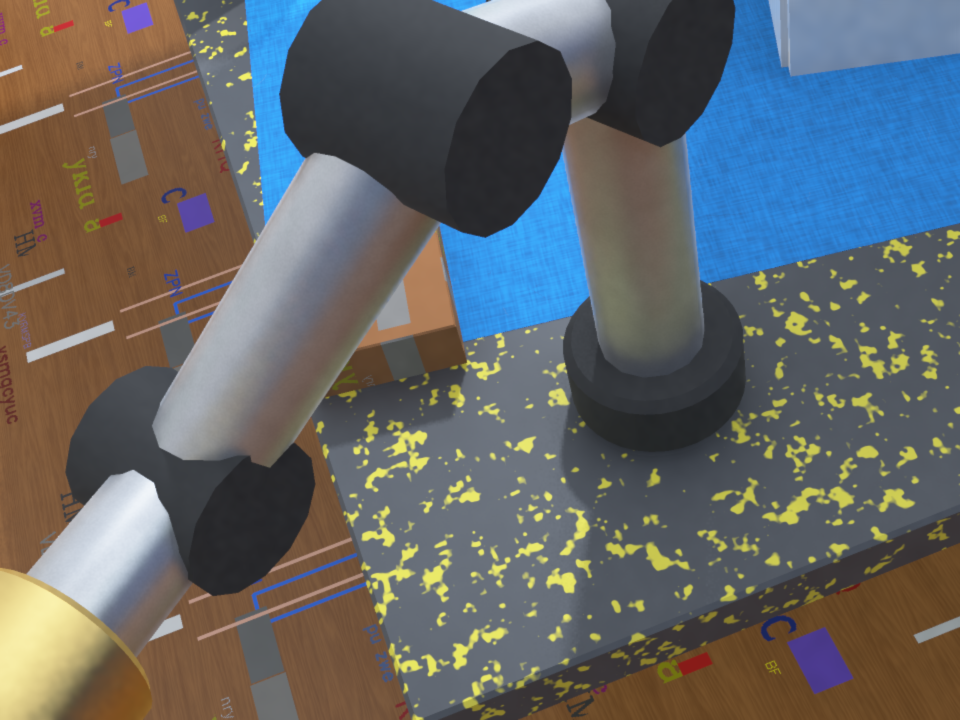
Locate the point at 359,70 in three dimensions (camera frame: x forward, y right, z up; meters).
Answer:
(0.401, -0.033, 0.079)

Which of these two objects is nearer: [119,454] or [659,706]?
[119,454]

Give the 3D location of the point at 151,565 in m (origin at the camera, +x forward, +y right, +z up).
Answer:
(0.463, -0.103, -0.064)

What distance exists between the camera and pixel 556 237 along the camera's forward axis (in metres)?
0.699

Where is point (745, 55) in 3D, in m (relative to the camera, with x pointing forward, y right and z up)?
(0.751, 0.135, 0.155)

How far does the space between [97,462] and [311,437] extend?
3.074 ft

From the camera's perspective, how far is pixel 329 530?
4.445ft

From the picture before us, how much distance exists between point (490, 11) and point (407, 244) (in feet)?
0.236

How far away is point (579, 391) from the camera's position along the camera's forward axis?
608 millimetres

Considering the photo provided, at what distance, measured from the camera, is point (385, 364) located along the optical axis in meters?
0.654

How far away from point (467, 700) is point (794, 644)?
2.297 feet

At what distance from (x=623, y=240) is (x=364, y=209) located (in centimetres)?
14.2

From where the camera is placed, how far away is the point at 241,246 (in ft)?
5.236

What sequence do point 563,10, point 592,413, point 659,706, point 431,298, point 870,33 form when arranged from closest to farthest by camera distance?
1. point 563,10
2. point 592,413
3. point 431,298
4. point 870,33
5. point 659,706

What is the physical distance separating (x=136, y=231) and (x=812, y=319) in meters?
1.133

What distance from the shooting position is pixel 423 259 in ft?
2.192

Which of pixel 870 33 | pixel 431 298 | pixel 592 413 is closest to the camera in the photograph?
pixel 592 413

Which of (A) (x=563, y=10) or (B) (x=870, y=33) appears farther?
(B) (x=870, y=33)

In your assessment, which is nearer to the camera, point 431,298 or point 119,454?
point 119,454

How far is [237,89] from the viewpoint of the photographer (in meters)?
0.807

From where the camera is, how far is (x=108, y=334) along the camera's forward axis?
1553mm

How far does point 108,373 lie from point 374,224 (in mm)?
1155

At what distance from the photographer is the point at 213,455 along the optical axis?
18.50 inches
